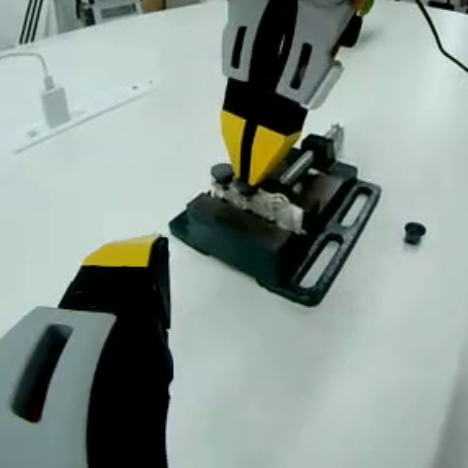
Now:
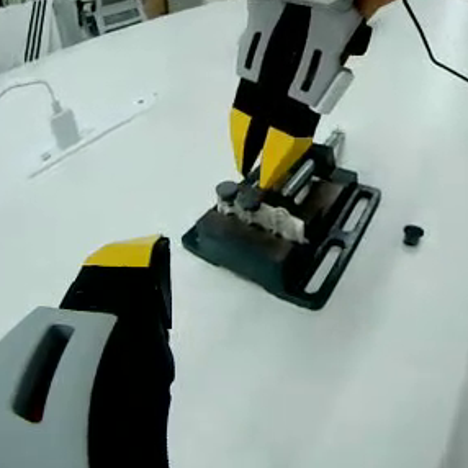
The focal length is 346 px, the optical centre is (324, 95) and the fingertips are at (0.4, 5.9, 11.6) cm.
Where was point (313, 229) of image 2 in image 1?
[310, 222]
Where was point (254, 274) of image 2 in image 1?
[247, 264]
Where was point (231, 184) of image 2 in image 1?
[227, 166]
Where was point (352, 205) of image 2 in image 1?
[351, 200]
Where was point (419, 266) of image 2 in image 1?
[420, 264]
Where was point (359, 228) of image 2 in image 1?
[358, 223]
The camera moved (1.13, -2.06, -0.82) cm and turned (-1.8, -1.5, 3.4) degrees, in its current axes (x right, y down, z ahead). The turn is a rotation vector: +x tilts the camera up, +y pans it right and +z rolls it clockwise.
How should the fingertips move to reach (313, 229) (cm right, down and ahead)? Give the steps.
Match in image 1: (310, 222)
Lens distortion: too large to triangulate
Estimated depth ≈ 25.9 cm
Right of the camera ≈ -0.9 cm
Down from the camera ≈ 10.6 cm
Offset = (right, down, depth) − fingertips = (-0.9, 10.6, 25.9) − (0.4, 5.9, 11.6) = (-1.3, 4.7, 14.3) cm
Is that point where the fingertips would close? no
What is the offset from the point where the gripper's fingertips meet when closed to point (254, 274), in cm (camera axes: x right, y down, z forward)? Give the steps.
Match in image 1: (247, 264)
Lens distortion: too large to triangulate
Estimated depth ≈ 23.0 cm
Right of the camera ≈ -5.2 cm
Down from the camera ≈ 13.3 cm
Offset = (right, down, depth) − fingertips = (-5.2, 13.3, 23.0) − (0.4, 5.9, 11.6) = (-5.6, 7.4, 11.4) cm
Is that point where the fingertips would close? no
